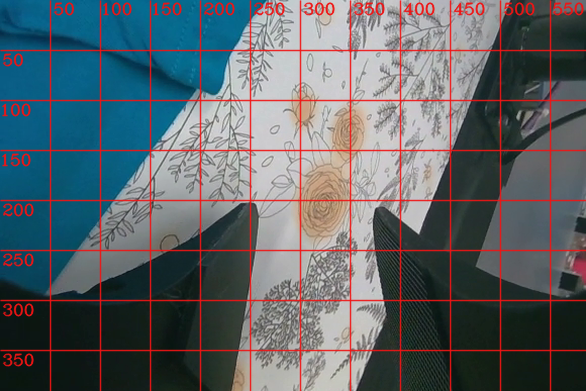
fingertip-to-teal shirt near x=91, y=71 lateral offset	63 mm to the left
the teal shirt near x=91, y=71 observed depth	114 mm
